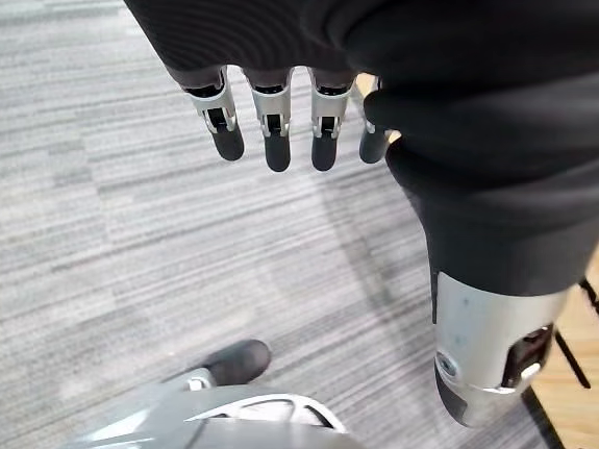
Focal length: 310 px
Next: the spot at pixel (356, 203) or the floor at (93, 191), which is closer to the camera? Answer: the floor at (93, 191)
distance from the spot at pixel (209, 154) to the floor at (93, 191)? Roughly is fine. Spell it out. Answer: two hundred thirty-two millimetres
So how much further back is the spot at pixel (446, 395) than the spot at pixel (232, 1), then? Roughly is fine. Spell it out. Answer: twenty-eight millimetres
